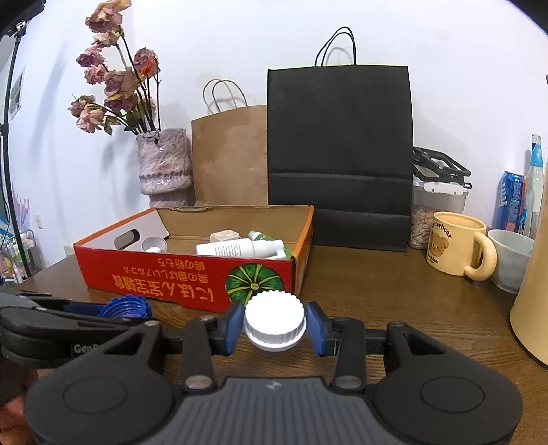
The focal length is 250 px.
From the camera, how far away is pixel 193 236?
500mm

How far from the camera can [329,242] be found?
0.444 metres

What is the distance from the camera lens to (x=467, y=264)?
29.7 centimetres

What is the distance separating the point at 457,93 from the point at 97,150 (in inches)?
42.65

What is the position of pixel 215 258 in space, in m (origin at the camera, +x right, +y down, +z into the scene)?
(-0.056, 0.010, 0.238)

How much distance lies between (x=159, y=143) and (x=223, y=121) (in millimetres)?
151

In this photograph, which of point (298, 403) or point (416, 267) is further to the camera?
point (416, 267)

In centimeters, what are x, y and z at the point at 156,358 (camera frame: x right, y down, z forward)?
(-3.9, 3.7, 7.1)

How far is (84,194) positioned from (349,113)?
1003 millimetres

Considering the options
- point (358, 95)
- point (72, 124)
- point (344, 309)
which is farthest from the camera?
point (72, 124)

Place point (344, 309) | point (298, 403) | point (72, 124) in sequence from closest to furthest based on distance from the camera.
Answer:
1. point (298, 403)
2. point (344, 309)
3. point (72, 124)

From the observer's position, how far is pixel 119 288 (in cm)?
29.4

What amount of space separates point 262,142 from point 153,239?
10.86 inches

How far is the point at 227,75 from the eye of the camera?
0.496 m

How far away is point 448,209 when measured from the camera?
0.363 m

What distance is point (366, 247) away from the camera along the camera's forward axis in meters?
0.424

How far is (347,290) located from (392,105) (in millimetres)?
301

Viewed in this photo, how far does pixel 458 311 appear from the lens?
235 millimetres

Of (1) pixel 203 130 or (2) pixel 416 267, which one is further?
(1) pixel 203 130

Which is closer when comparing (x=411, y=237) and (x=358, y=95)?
(x=358, y=95)

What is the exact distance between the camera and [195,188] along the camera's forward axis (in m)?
0.577

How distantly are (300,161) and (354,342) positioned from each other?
385 millimetres

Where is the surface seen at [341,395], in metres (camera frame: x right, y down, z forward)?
(0.016, 0.035, 0.051)
